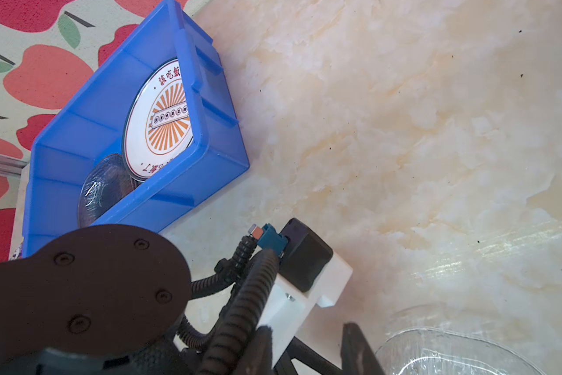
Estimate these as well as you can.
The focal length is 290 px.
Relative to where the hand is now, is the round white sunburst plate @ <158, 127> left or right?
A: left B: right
A
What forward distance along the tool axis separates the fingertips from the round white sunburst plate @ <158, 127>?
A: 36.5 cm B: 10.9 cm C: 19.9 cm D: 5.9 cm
A
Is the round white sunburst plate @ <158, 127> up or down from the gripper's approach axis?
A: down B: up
A
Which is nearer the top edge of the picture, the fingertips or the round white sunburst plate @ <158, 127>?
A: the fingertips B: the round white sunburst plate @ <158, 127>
B
